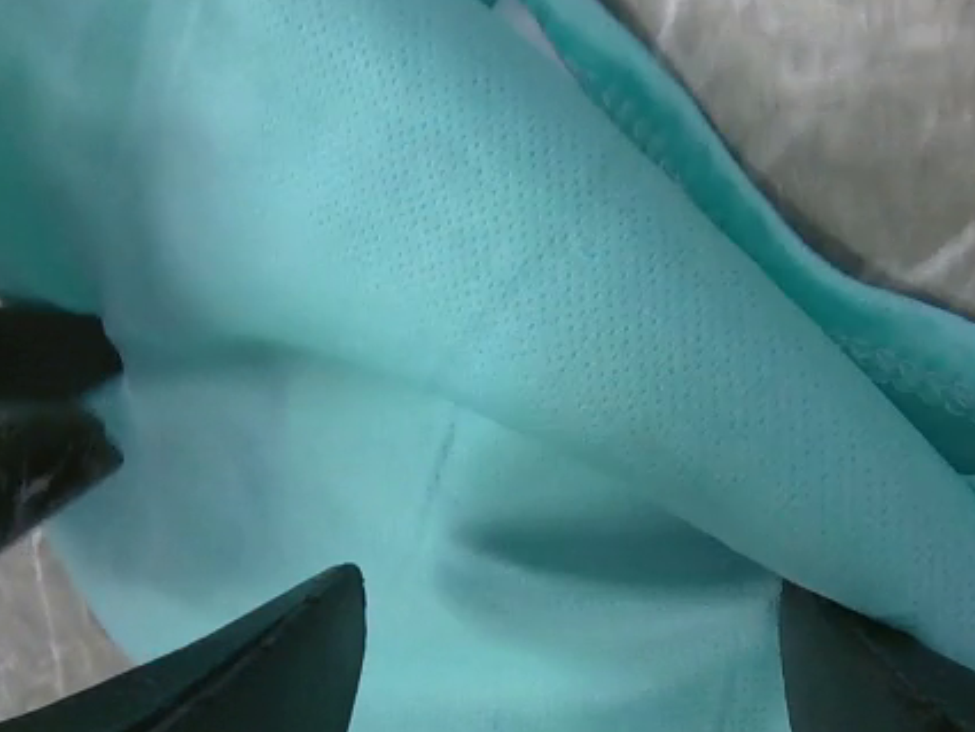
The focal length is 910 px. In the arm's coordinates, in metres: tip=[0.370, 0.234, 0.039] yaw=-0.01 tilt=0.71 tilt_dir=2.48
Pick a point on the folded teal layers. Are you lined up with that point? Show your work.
Folded teal layers: at (606, 505)
Where the gripper would land if lowered straight down: (605, 561)
Offset right in the image: about 0.000 m
Offset up in the image: about 0.010 m
Image right, in the arm's axes = (cos(yaw), sin(yaw)) = (cos(-0.01), sin(-0.01)) = (1.000, -0.010)
Image up, in the arm's axes = (-sin(yaw), cos(yaw)) = (0.010, 1.000)
Move = offset right * image right + offset up * image up = 0.000 * (1.000, -0.010) + 0.010 * (0.010, 1.000) = (0.000, 0.010) m
New position = tip + move = (0.370, 0.234) + (0.000, 0.010) = (0.370, 0.244) m
Length of the move = sqrt(0.000^2 + 0.010^2) = 0.010 m
Lined up (within 0.02 m)? 0.010 < 0.02, so yes
